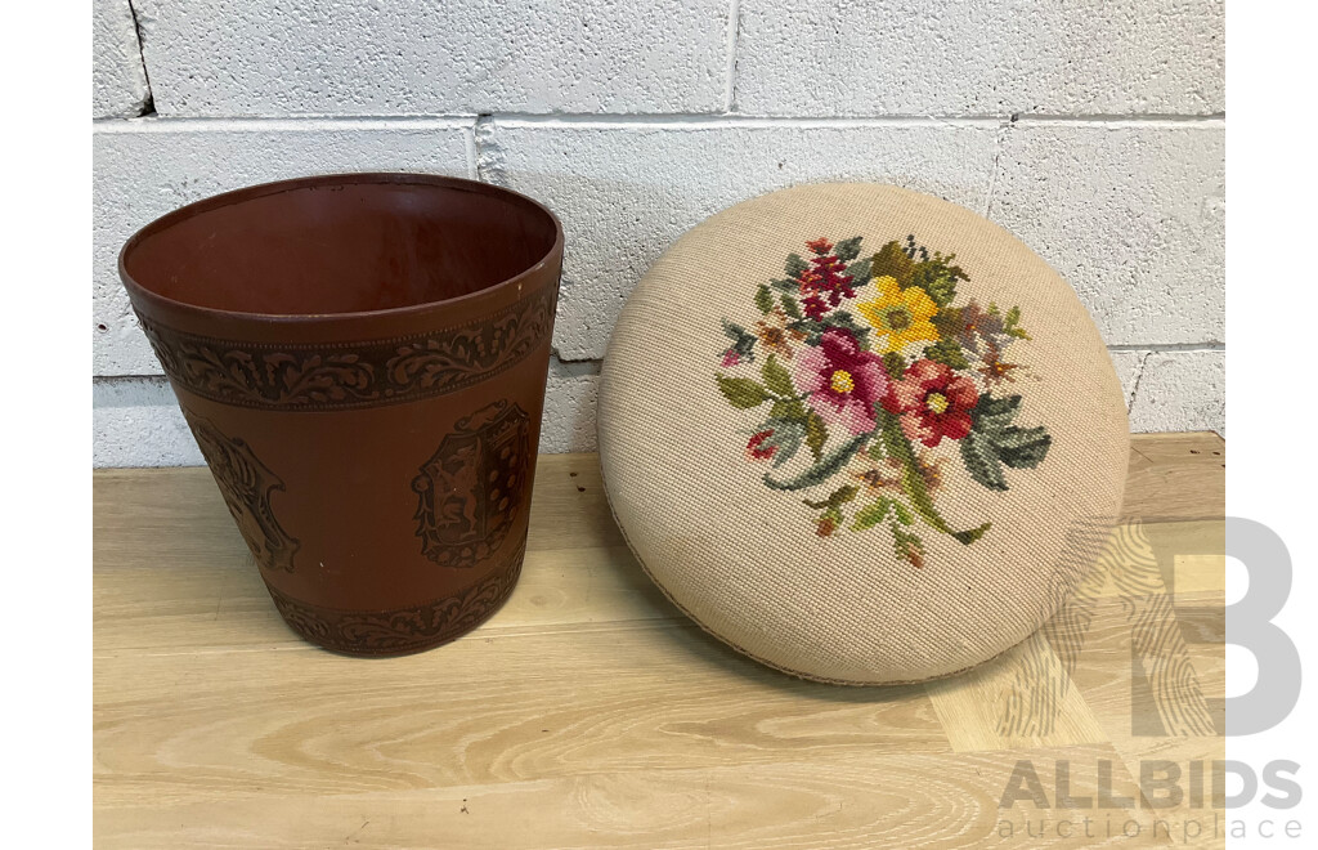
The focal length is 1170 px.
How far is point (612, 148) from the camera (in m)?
0.876
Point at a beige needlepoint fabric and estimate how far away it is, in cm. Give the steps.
Position in the image: (860, 433)
Edges: (614, 334), (1108, 527)
Size in pixels = √((1108 − 614)² + (527 − 334)²) = 530 px
Physical size ≈ 33.4 cm
Distance = focal length × physical size ÷ size in pixels = 1170 × 33.4 ÷ 530 = 73.7 cm
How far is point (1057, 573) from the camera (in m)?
0.721
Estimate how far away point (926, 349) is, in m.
0.757
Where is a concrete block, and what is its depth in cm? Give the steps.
Position in the image: (699, 183)
Edges: (485, 175), (995, 132)
Size in pixels = √((995 − 485)² + (175 − 132)²) = 512 px
Physical size ≈ 39.2 cm
Distance = focal length × physical size ÷ size in pixels = 1170 × 39.2 ÷ 512 = 89.6 cm
